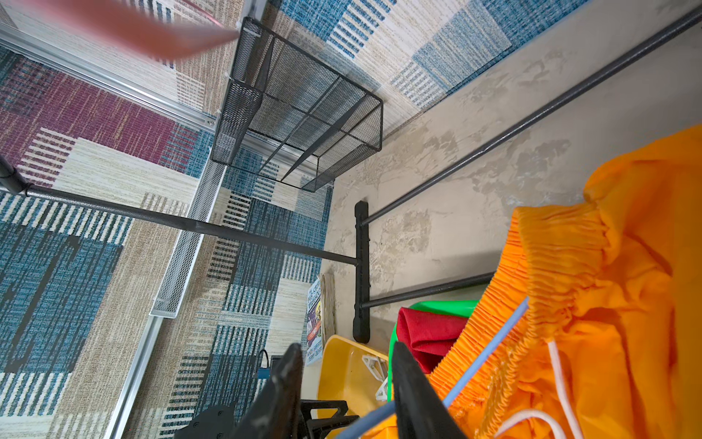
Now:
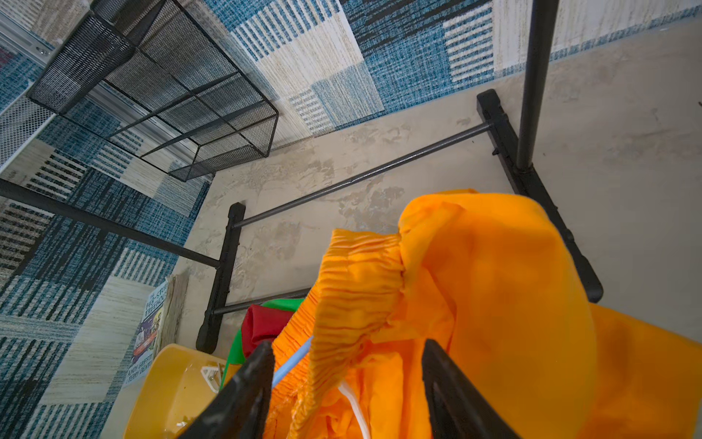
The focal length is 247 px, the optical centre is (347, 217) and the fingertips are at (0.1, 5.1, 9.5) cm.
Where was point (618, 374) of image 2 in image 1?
out of view
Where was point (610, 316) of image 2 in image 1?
out of view
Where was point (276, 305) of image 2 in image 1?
[429, 308]
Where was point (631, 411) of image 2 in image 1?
out of view
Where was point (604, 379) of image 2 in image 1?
out of view
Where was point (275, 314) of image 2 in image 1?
[429, 318]
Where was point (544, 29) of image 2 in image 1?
out of view
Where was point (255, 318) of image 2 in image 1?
[408, 322]
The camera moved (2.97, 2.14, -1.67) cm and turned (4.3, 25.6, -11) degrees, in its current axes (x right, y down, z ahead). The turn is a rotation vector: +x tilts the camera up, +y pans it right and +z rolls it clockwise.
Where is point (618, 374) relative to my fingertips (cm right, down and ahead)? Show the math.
In image 1: out of view, so can't triangulate
Depth ≈ 13.8 cm
Right of the camera ≈ 15.2 cm
Down from the camera ≈ 8.2 cm
Offset = (right, down, depth) - fingertips = (15.2, 8.2, 13.8) - (0.1, 5.1, 9.5) = (15.1, 3.1, 4.3) cm
Between the fingers? no
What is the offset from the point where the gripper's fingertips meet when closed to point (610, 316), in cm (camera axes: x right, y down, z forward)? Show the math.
In image 1: out of view, so can't triangulate
Depth ≈ 14.7 cm
Right of the camera ≈ 15.8 cm
Down from the camera ≈ 5.5 cm
Offset = (right, down, depth) - fingertips = (15.8, 5.5, 14.7) - (0.1, 5.1, 9.5) = (15.7, 0.4, 5.2) cm
Between the fingers? no
